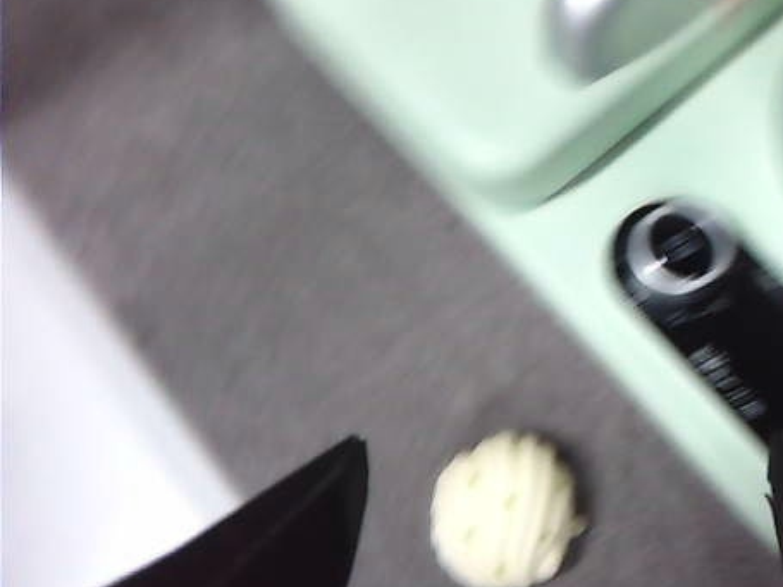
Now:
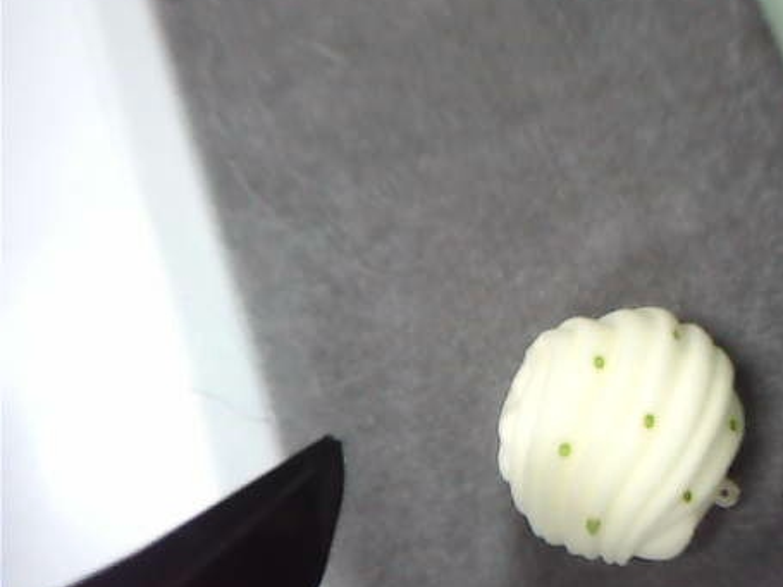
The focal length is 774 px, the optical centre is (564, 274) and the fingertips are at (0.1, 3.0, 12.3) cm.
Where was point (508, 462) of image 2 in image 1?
[442, 556]
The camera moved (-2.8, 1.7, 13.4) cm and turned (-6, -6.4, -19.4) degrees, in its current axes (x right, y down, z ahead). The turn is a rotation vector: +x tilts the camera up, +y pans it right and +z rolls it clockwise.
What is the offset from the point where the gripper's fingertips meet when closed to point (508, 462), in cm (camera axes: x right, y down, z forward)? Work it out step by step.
Match in image 1: (442, 556)
Lens distortion: small
Without the rotation = (442, 556) rotated by (6, 6.4, 19.4) degrees = (461, 426)
Shift in x = 461 − 508 = -47 px
Pixels from centre = 461 − 564 = -103 px
Depth = (focal length × move right − pixels from centre × move ahead) ÷ shift = (774 × (-2.8) − (-103) × 13.4) ÷ (-47) = (-2167.2 − (-1380.2)) ÷ (-47) = -787 ÷ (-47) = 16.7 cm
Right of the camera = (x − centre x) × depth ÷ focal length = (508 − 564) × 16.7 ÷ 774 = -1.2 cm
Down from the camera = (y − centre y) × depth ÷ focal length = (462 − 274) × 16.7 ÷ 774 = 4.1 cm
From the fingertips = (right, down, depth) − fingertips = (-1.2, 4.1, 16.7) − (0.1, 3.0, 12.3) = (-1.3, 1.1, 4.4) cm
Between the fingers? no
